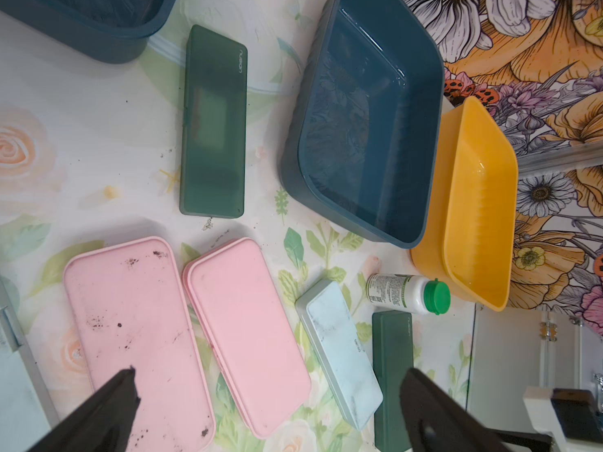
Operator: fingertips to the pink pencil case at pixel column 121, row 281 under 280 mm?
Robot: Yes
Operator: how much further forward from the jaw tips to the light blue pencil case at pixel column 322, row 308
(Unit: millimetres) No need to be exact. Just the number.
Robot: 211
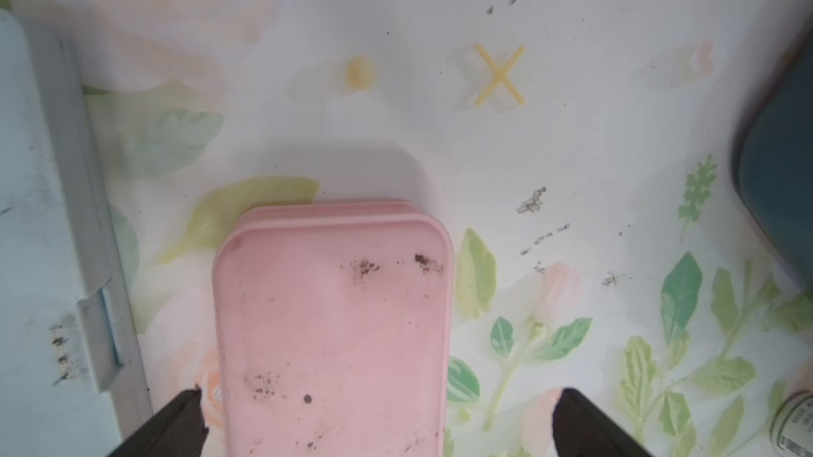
Operator: fingertips to the pink pencil case at pixel column 331, row 276 under 100 mm?
Robot: Yes
